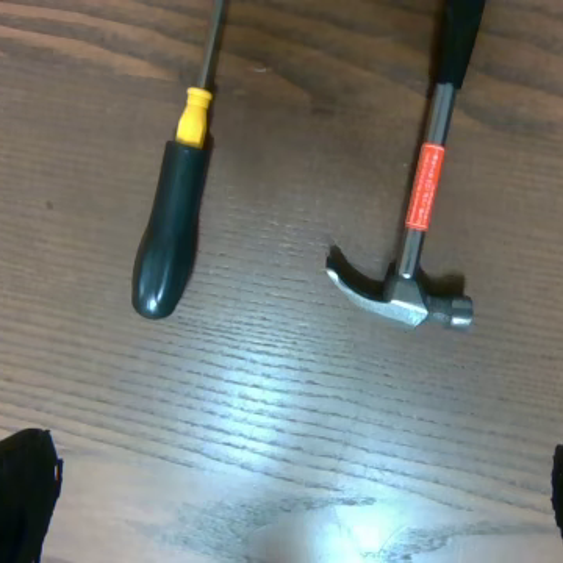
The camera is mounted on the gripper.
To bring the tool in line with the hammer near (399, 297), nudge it right.
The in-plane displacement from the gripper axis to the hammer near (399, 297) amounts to 4.0 centimeters to the right and 3.0 centimeters down.
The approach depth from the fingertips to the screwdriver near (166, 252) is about 12.8 centimeters.
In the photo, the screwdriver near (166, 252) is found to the left of the gripper.
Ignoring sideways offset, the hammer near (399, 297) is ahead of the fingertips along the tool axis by 12.3 centimeters.
